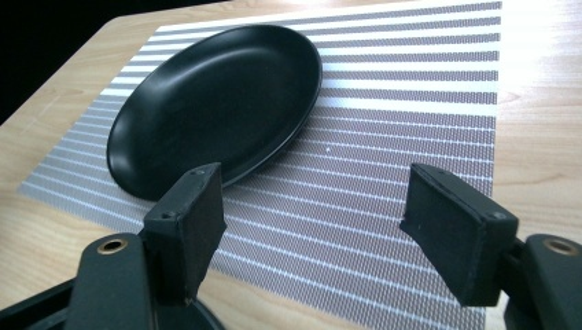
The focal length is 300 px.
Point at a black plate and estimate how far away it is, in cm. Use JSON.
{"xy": [216, 103], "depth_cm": 29.4}
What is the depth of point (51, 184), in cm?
31.9
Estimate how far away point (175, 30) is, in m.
0.440
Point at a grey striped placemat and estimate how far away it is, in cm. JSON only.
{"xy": [412, 109], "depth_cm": 22.6}
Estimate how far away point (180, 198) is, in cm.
7.6
